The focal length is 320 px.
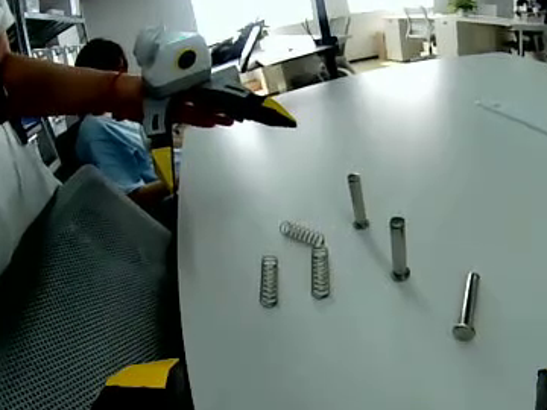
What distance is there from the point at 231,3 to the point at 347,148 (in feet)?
13.35

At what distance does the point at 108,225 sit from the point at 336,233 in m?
0.25

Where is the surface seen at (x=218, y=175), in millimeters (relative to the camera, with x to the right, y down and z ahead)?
(-91, -47, 517)

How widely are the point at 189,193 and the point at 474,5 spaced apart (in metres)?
4.68

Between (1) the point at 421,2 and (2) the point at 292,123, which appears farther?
(1) the point at 421,2

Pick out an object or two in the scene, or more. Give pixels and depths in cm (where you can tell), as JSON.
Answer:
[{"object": "pins", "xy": [398, 248], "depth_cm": 23.1}, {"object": "grey mesh chair", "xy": [50, 316]}]

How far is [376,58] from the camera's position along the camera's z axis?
438.9 centimetres

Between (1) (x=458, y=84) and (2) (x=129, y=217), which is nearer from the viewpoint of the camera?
(2) (x=129, y=217)

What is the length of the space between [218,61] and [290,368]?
2720 mm

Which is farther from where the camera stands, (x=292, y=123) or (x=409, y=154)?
(x=409, y=154)

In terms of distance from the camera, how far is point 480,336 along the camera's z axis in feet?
0.58

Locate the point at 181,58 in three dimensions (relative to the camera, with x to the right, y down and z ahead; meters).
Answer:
(-0.104, -0.152, 0.307)

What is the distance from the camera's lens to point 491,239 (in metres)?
0.25

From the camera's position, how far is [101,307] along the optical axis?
254 mm

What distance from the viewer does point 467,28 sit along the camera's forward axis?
2.91m

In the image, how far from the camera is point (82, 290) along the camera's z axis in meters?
0.25

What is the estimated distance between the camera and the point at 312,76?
2543mm

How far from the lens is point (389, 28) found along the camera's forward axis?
395.9 cm
